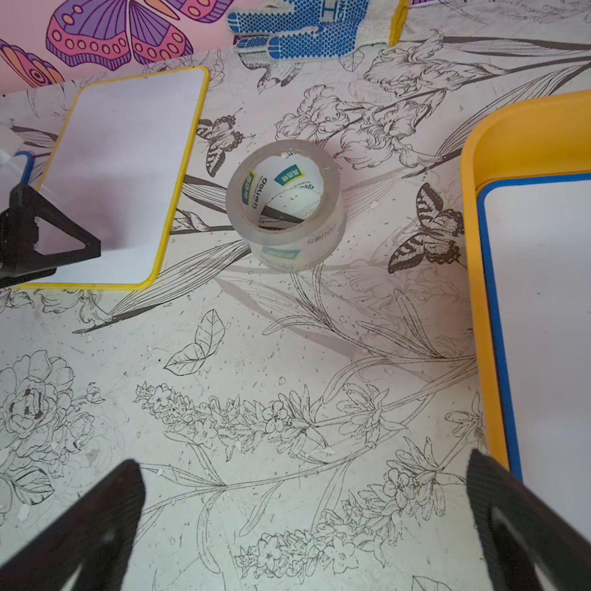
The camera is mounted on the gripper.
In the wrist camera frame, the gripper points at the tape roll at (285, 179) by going up.
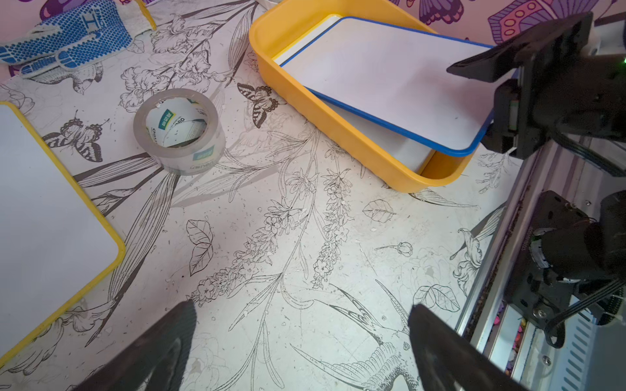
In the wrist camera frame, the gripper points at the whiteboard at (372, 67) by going up.
